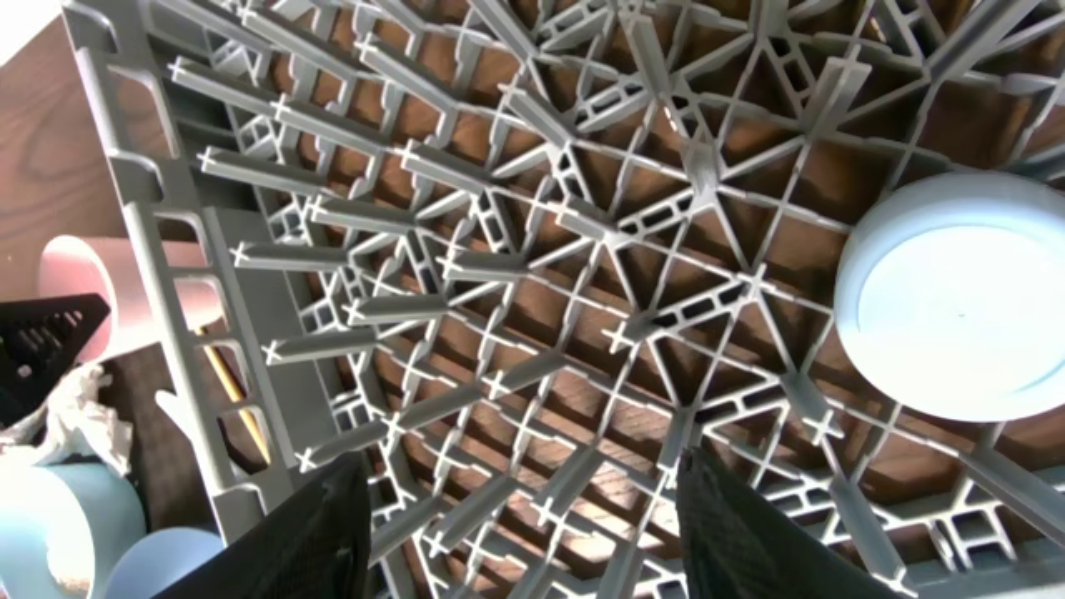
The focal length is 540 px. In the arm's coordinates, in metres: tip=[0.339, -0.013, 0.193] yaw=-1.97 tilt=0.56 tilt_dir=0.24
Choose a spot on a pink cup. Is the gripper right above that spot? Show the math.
Pink cup: pixel (87, 265)
Spot straight below the gripper: (659, 370)
Offset right in the image ≈ -0.334 m
Offset up in the image ≈ 0.053 m
Image right, in the arm's axes = (cos(yaw), sin(yaw)) = (cos(-1.97), sin(-1.97)) = (-0.389, -0.921)
Image up, in the arm's axes = (-sin(yaw), cos(yaw)) = (0.921, -0.389)
Move = offset right × image right + offset up × image up = -0.334 × (-0.389, -0.921) + 0.053 × (0.921, -0.389) = (0.179, 0.287) m
Target = tip + move = (0.339, -0.013) + (0.179, 0.287) = (0.518, 0.274) m
Length of the move = √(0.179² + 0.287²) = 0.338 m
Lined up (within 0.02 m)? 0.338 ≥ 0.02, so no
